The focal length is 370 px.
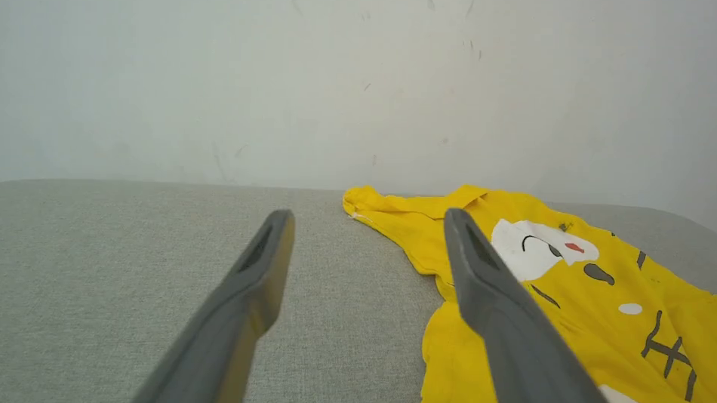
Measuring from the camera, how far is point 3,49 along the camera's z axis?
498 mm

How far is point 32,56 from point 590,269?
739 mm

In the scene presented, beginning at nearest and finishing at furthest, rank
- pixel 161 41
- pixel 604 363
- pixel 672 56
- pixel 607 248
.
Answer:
1. pixel 604 363
2. pixel 607 248
3. pixel 161 41
4. pixel 672 56

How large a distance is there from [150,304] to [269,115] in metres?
0.364

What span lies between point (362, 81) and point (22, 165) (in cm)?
53.5

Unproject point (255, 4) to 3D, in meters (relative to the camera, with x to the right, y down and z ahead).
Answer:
(-0.144, -0.274, 0.504)

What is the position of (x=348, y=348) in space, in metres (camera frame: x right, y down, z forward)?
(-0.006, 0.099, 0.264)

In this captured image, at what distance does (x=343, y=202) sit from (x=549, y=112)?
0.431 metres

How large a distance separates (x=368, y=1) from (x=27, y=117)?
1.717 ft

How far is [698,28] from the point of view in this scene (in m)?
0.583

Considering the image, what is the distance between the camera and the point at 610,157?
69.6cm

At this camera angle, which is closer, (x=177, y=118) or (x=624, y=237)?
(x=624, y=237)

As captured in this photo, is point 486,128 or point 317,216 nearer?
point 317,216

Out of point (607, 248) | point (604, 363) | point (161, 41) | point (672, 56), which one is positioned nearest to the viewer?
point (604, 363)

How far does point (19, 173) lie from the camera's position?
0.586 meters

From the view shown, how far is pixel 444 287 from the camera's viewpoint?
1.013 ft

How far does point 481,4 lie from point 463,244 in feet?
1.863

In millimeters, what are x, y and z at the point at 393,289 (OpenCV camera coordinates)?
(30, 74, 322)

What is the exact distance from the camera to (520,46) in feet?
1.869

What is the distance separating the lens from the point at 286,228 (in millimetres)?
96

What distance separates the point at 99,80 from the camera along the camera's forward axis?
532 millimetres

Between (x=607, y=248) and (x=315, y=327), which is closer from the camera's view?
(x=315, y=327)

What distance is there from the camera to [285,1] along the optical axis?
0.506m
